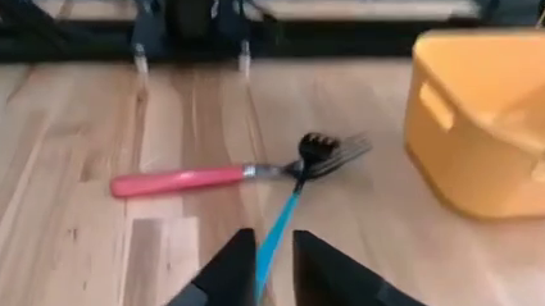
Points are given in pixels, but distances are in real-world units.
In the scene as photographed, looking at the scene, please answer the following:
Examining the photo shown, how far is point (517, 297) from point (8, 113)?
41.3cm

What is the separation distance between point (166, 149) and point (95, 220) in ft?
0.284

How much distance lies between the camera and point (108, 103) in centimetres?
37.9

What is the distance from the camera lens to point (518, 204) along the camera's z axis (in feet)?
0.941

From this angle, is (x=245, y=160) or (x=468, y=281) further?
(x=245, y=160)

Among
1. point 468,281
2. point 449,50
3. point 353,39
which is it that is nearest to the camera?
point 468,281

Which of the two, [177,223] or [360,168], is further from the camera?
[360,168]

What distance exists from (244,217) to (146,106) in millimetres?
159

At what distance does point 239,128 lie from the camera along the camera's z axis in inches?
14.35

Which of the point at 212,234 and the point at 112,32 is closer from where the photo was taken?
the point at 212,234

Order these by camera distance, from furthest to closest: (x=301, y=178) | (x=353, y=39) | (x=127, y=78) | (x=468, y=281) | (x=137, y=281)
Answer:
(x=353, y=39)
(x=127, y=78)
(x=301, y=178)
(x=468, y=281)
(x=137, y=281)

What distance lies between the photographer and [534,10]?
10.165 ft

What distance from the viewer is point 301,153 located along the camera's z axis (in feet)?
1.077

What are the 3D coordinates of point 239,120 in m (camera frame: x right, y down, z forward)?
(-0.030, -0.028, 0.373)

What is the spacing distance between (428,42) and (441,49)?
1.7cm

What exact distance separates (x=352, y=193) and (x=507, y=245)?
10.6 cm

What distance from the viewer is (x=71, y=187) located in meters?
0.294

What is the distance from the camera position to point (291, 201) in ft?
0.986

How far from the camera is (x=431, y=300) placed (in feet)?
0.820

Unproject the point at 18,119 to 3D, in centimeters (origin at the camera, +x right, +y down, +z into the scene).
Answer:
(-22.3, -2.9, 34.9)

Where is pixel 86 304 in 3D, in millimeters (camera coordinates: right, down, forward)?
(-106, 86, 225)

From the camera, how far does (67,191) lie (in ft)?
0.951

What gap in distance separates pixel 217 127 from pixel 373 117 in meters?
0.144
